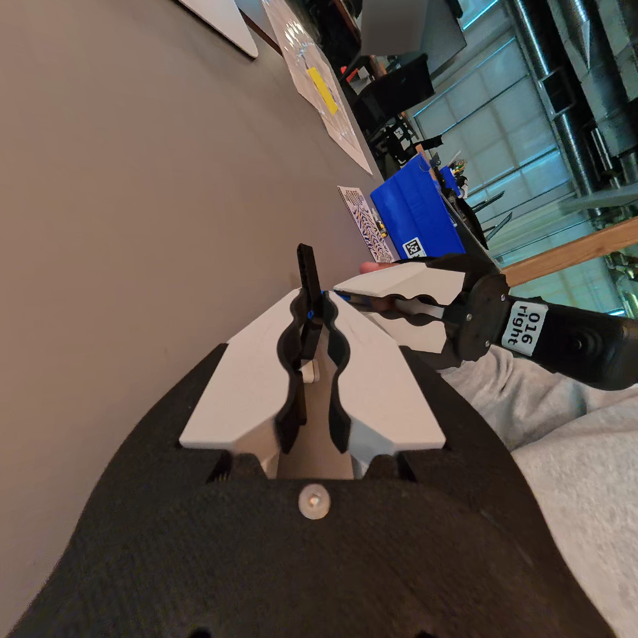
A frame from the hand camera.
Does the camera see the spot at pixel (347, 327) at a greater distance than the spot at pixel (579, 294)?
no

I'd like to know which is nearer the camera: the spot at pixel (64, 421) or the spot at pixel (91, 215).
the spot at pixel (64, 421)

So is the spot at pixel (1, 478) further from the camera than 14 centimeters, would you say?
no

